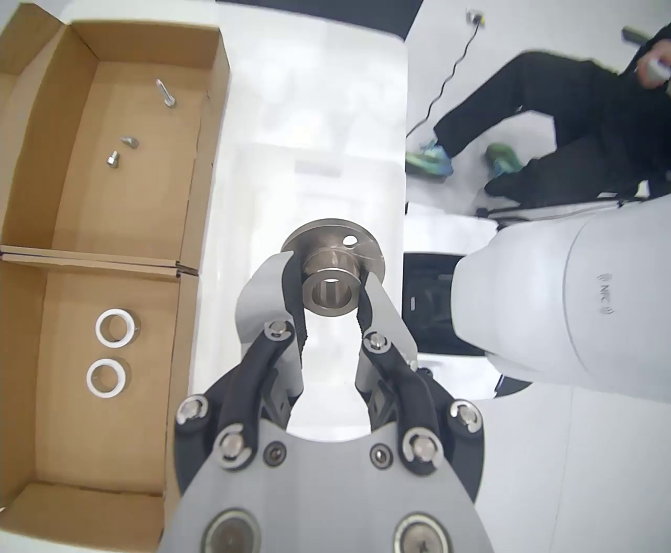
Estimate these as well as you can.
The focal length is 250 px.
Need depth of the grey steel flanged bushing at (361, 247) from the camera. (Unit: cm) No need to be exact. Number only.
13

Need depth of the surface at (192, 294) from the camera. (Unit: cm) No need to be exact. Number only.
31

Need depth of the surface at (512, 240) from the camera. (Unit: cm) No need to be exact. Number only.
33

